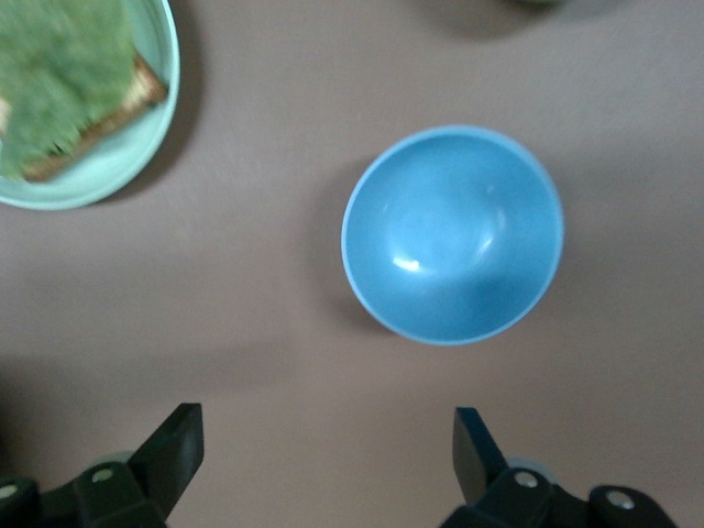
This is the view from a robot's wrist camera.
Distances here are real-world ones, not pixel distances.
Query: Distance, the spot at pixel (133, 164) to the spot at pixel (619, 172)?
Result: 339 millimetres
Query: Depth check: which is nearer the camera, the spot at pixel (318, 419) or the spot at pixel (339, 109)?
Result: The spot at pixel (339, 109)
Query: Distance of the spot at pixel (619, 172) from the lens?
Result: 303 millimetres
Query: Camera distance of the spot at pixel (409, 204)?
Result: 308 millimetres
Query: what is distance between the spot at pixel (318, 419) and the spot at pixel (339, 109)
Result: 243 millimetres
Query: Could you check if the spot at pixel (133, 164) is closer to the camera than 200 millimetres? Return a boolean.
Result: False
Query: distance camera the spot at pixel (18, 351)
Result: 343 millimetres
